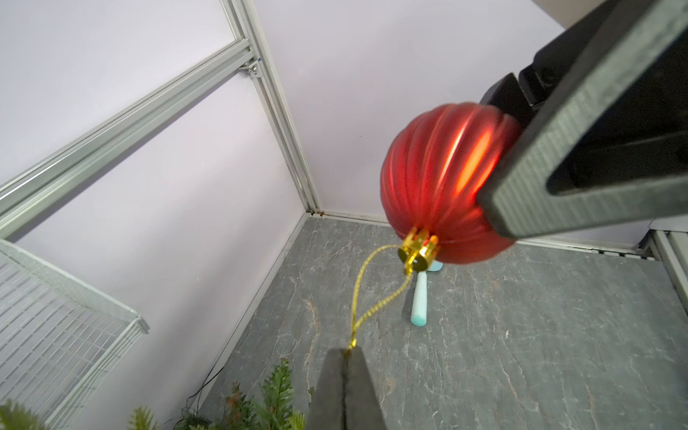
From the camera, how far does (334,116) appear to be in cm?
57.5

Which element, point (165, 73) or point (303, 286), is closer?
point (165, 73)

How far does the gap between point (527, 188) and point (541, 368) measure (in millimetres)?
466

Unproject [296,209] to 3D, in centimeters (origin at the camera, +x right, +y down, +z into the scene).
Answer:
(-13.1, -1.6, 74.1)

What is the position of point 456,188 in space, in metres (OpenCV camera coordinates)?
(0.032, -0.007, 0.077)

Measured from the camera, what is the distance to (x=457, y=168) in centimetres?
7.7

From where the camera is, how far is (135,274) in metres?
0.383

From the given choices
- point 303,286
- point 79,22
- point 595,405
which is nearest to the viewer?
point 79,22

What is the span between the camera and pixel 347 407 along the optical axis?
63mm

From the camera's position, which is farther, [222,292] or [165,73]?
[222,292]

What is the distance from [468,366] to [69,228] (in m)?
0.569

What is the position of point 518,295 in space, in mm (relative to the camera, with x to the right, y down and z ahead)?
(305, 133, 478)

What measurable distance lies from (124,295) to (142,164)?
0.578 feet

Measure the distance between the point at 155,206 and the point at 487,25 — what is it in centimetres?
55.1

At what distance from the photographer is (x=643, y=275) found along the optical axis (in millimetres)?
458

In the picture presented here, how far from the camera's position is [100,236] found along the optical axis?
1.113 ft

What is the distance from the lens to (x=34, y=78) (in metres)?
0.270

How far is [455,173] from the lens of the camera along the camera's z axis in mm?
77

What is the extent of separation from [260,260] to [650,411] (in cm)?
66.0

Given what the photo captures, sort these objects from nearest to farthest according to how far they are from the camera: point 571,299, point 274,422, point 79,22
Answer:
point 274,422, point 79,22, point 571,299

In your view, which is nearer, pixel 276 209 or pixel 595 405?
pixel 595 405

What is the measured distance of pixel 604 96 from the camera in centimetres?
6.1

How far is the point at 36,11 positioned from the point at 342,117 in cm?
43.7
